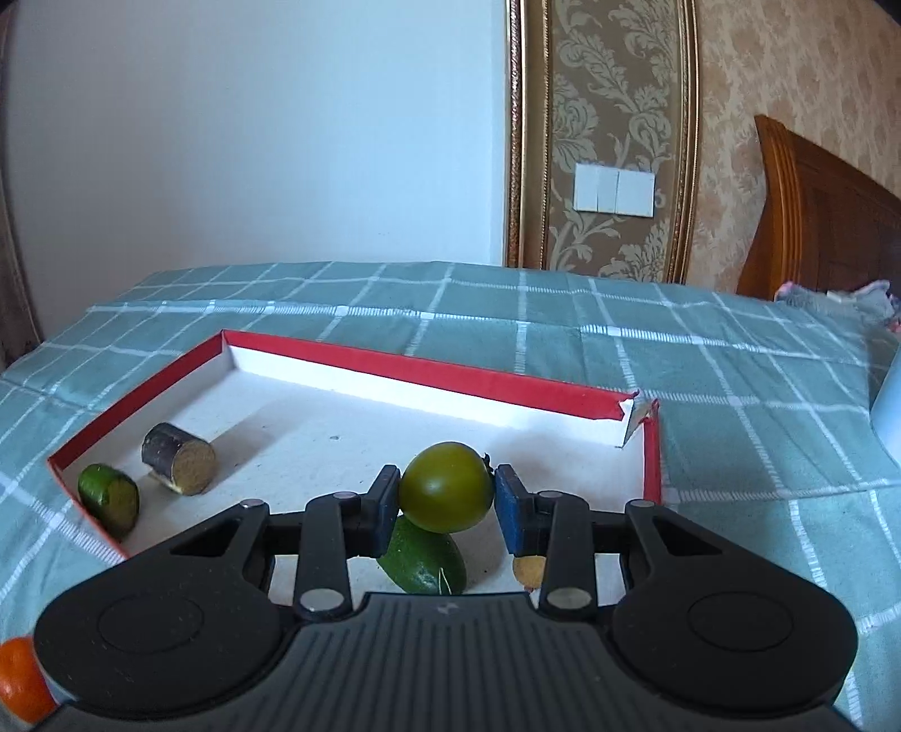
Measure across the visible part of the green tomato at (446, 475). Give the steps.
Physical size ≈ 3.0 cm
Endpoints: (446, 442), (446, 533)
Apparent size = 533 - 442 = 91 px
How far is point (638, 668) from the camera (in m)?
0.041
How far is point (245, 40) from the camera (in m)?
0.538
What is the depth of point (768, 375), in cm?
30.6
